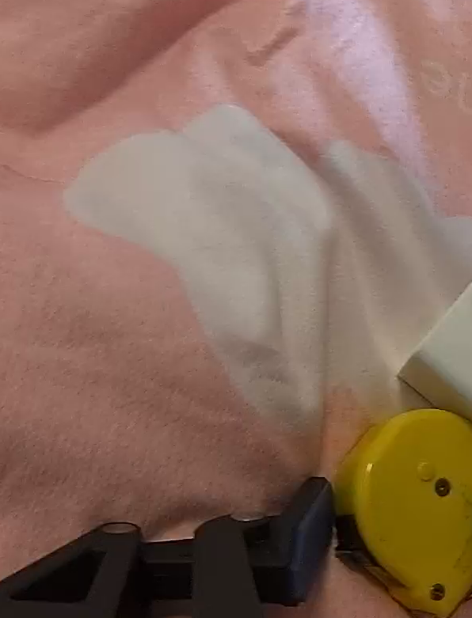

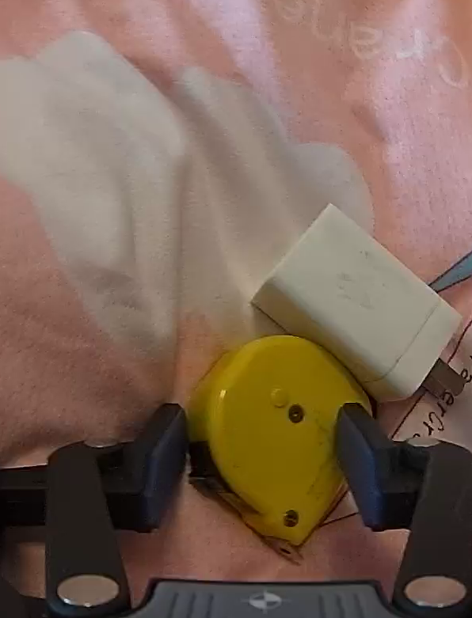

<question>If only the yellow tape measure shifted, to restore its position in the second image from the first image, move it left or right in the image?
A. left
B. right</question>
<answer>A.</answer>
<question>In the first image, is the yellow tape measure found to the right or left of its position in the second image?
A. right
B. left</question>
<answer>A.</answer>
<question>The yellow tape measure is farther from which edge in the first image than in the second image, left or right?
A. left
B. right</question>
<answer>A.</answer>
